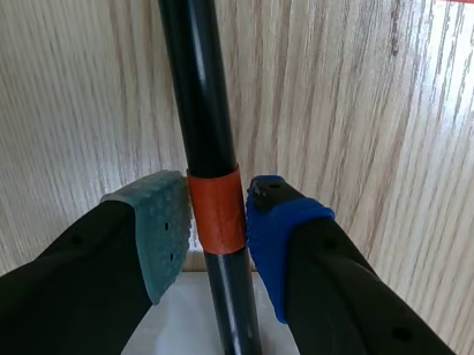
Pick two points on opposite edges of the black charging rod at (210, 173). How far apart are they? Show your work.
Actual size ≈ 1.1 cm
Edges: (188, 177), (237, 170)
Size in pixels = √((237 - 188)² + (177 - 170)²) = 49 px
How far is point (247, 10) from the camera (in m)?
0.11
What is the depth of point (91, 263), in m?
0.08
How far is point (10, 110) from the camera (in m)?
0.12
